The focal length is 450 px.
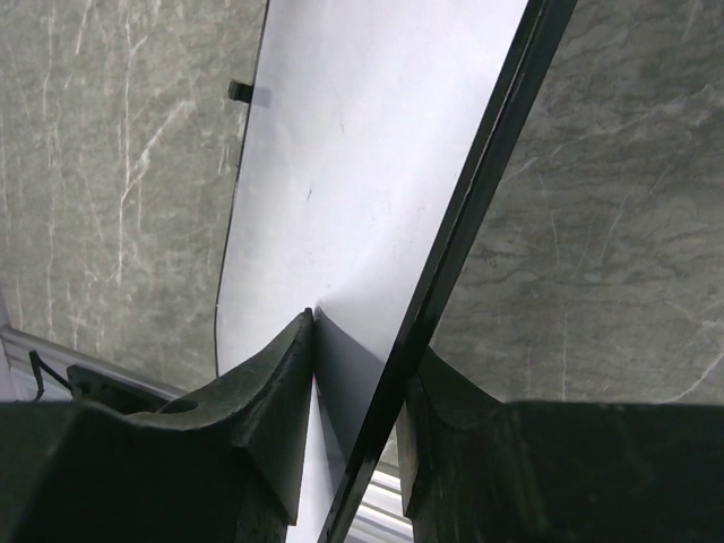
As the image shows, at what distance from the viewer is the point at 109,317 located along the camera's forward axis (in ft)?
1.80

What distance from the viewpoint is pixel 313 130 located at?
0.584ft

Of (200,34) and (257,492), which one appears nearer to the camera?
(257,492)

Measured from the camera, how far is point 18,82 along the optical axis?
0.50m

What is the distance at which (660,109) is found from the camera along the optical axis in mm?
235

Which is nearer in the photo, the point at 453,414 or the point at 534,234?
the point at 453,414

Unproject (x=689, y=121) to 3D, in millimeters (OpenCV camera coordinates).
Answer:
(167, -77, 231)

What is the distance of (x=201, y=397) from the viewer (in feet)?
0.26

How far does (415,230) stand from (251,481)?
6.0cm

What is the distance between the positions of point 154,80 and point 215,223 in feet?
0.46

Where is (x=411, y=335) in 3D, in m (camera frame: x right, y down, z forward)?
(0.009, 0.015, 0.101)

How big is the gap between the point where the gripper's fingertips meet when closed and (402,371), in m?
0.05

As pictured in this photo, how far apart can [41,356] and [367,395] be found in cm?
75.0

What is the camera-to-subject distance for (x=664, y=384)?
270mm

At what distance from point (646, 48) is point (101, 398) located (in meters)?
0.66

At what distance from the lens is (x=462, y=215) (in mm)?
89

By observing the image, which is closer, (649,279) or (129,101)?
(649,279)

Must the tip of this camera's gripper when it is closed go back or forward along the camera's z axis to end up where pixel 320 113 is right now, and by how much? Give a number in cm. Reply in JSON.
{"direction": "forward", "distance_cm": 2.2}

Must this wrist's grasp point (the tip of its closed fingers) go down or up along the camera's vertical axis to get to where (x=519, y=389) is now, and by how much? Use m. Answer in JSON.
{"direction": "down", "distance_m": 0.068}

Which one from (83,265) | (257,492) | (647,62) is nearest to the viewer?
(257,492)

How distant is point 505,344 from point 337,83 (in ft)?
0.73

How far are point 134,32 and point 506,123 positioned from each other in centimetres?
44.1

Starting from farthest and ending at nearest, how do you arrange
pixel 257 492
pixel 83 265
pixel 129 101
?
pixel 83 265, pixel 129 101, pixel 257 492

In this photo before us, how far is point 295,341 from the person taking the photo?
0.382 feet

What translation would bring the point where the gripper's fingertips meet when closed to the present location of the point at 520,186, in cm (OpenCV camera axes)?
(10.0, -7.1, 13.0)

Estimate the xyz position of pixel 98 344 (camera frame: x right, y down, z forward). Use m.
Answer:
(-0.356, 0.099, 0.578)

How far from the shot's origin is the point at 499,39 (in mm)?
82
